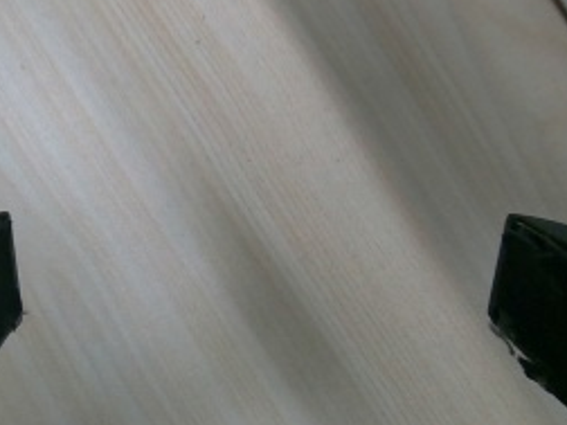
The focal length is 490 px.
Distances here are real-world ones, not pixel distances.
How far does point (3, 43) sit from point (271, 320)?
0.143m

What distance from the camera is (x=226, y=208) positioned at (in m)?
0.177

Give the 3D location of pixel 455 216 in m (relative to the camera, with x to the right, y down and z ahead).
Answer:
(0.060, 0.001, 0.184)

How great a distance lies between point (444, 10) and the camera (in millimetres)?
181

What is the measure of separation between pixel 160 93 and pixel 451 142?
105 millimetres

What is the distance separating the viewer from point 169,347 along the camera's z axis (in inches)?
6.95

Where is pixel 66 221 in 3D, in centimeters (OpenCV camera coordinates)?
(-8.0, 0.3, 17.2)

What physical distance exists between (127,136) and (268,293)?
77 millimetres

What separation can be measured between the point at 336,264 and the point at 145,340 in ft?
0.246

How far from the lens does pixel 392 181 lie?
181mm

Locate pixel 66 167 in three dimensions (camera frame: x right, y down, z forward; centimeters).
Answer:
(-8.0, -1.7, 17.1)

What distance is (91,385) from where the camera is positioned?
175 mm

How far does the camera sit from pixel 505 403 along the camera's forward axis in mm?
187

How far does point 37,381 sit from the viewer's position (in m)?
0.173

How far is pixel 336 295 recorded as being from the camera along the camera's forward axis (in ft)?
0.594

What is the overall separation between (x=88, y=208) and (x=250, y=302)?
0.069 metres

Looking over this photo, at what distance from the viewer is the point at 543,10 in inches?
7.24
